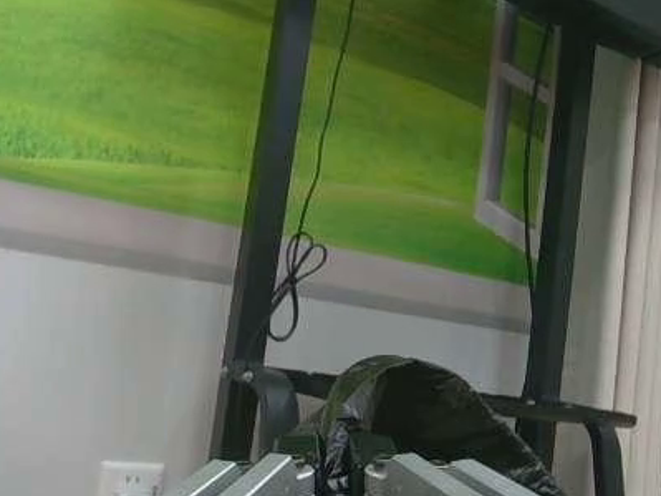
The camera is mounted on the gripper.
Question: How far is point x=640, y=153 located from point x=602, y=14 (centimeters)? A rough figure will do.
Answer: 28 centimeters.

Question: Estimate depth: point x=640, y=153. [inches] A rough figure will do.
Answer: 45 inches.

